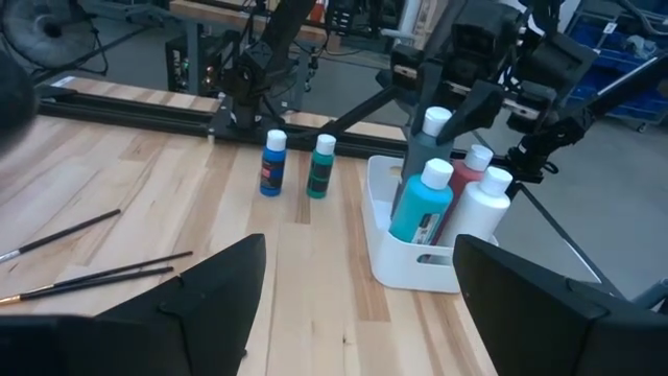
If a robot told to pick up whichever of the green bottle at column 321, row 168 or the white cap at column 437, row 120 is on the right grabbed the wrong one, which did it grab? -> the green bottle
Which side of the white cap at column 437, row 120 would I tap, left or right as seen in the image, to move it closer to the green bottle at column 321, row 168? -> right
